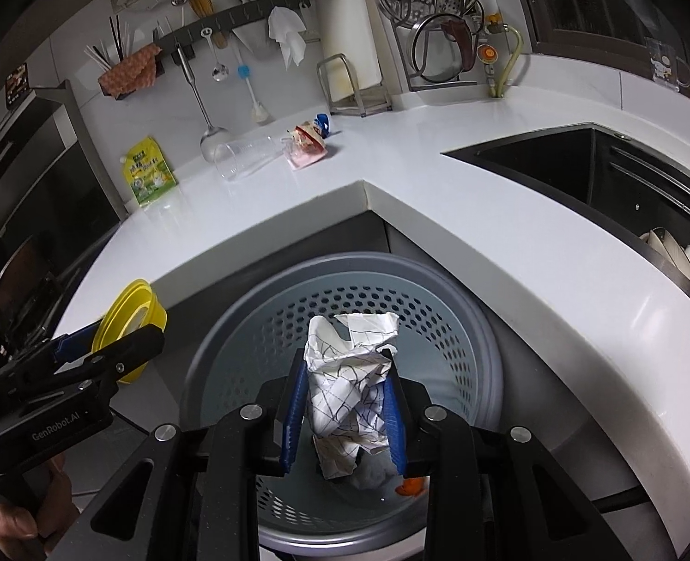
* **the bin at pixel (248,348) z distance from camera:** 29.5 cm.
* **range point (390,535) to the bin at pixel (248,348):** 24.0 cm.
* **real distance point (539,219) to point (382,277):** 16.2 cm.
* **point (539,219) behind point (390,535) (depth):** 5.3 cm.
